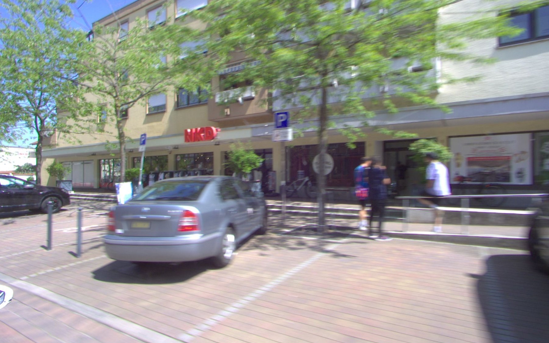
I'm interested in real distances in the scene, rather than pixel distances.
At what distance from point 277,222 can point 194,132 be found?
7680mm

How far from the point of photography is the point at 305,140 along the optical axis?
13.9 m

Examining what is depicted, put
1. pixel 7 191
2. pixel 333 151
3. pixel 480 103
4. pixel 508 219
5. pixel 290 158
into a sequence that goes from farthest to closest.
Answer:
pixel 333 151
pixel 290 158
pixel 7 191
pixel 480 103
pixel 508 219

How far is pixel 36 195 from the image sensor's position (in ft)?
38.9

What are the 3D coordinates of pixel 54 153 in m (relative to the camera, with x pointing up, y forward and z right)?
(1.34, 23.19, -16.85)

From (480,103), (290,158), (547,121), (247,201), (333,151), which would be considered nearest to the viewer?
(247,201)

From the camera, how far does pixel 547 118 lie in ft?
29.6

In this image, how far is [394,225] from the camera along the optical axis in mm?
8178

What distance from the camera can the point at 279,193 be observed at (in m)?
14.6

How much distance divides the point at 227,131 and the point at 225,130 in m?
0.15

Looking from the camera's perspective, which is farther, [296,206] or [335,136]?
[335,136]

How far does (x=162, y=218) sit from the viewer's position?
4.01 metres

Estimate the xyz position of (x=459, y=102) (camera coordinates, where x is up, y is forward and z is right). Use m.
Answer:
(1.94, 8.73, 5.40)

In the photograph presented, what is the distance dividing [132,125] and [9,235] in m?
14.4

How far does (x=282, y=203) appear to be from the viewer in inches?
460

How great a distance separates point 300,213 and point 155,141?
10155mm

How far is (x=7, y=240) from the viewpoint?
735 cm

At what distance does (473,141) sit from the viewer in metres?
10.4

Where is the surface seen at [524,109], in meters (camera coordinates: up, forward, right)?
(1.62, 8.00, 6.72)

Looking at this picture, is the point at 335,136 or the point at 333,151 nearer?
the point at 335,136

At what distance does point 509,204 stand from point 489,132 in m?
2.38

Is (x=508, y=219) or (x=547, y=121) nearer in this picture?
(x=508, y=219)

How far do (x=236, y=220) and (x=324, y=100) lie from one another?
3.69 metres
